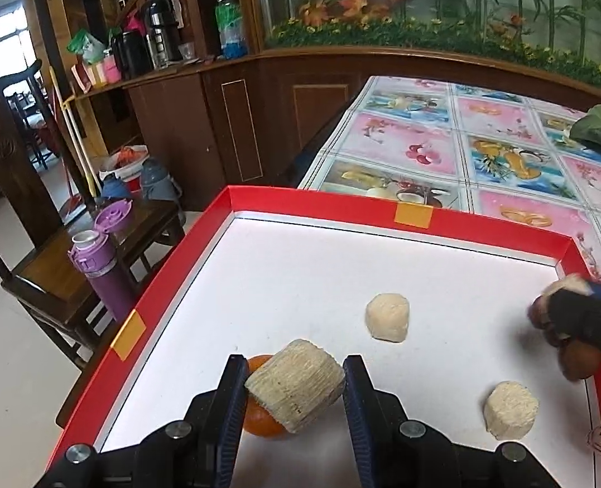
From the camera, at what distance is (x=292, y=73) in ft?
4.193

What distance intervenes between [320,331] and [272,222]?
0.339 feet

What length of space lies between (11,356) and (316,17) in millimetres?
1930

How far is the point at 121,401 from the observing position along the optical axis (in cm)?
14.5

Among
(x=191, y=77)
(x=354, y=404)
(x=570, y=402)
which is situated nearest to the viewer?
(x=354, y=404)

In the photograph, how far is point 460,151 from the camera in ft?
1.187

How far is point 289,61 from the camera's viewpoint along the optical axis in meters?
1.246

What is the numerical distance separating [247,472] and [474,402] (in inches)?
4.38

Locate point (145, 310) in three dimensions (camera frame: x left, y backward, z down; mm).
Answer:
(83, -170, 35)

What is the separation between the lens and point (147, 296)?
0.172 m

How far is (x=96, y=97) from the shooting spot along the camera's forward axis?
5.051 feet

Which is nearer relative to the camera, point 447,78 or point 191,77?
point 447,78

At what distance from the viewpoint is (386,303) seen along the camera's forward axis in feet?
0.564

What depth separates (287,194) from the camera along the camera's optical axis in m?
0.242

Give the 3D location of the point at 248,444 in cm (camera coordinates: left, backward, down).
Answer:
(2.3, -13.2, 8.7)

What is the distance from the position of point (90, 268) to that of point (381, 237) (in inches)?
15.34

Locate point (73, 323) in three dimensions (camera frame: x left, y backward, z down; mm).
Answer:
(462, -578, 152)

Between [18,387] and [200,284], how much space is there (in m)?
1.401

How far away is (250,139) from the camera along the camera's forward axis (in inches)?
58.35

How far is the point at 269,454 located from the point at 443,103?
0.542 metres

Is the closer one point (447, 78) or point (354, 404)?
point (354, 404)

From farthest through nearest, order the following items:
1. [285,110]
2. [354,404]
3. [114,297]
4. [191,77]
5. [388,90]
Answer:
[285,110] > [191,77] > [388,90] > [114,297] > [354,404]

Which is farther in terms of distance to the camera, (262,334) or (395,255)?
(395,255)
